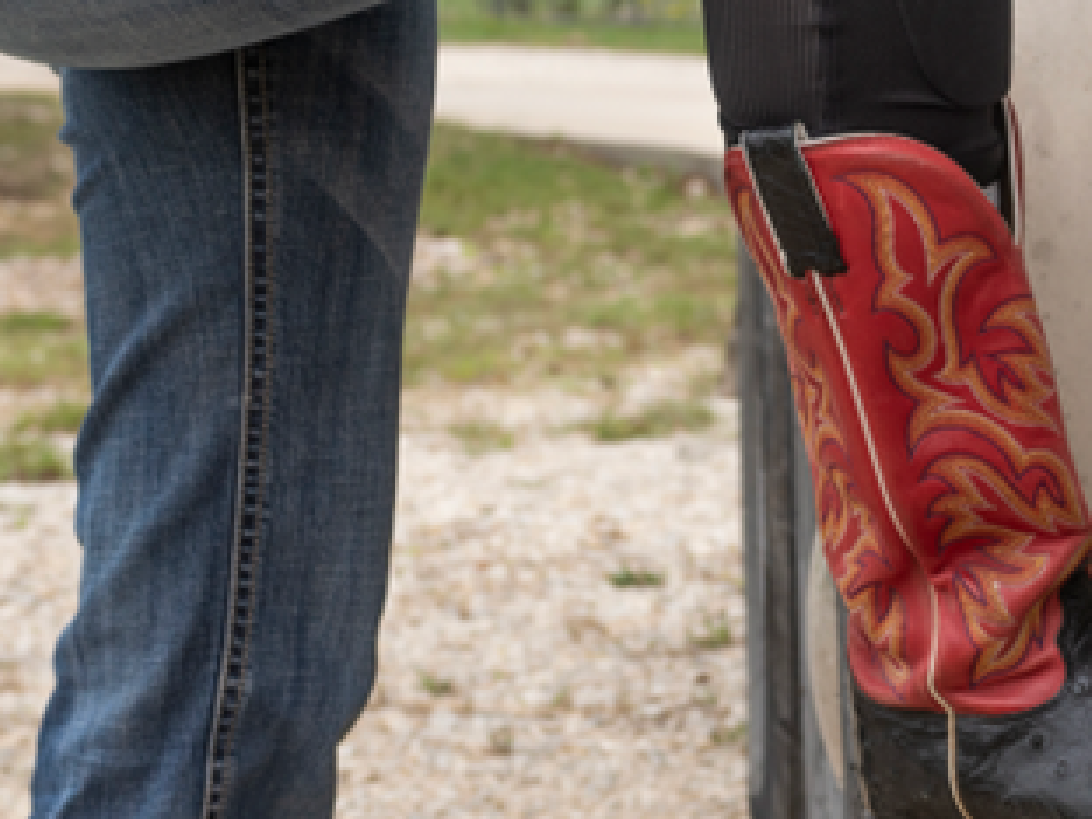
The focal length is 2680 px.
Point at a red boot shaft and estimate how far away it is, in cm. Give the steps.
Position in the image: (925, 421)
Endpoints: (848, 141), (995, 708)
Span in pixels = sqrt((995 - 848)^2 + (708 - 141)^2) = 586 px
Physical span ≈ 23.7 cm
Depth = focal length * physical span / span in pixels = 2680 * 23.7 / 586 = 108.4 cm
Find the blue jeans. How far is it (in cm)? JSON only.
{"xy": [239, 173], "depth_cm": 127.1}
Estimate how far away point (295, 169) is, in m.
1.284
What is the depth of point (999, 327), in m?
1.096
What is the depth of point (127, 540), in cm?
124.1
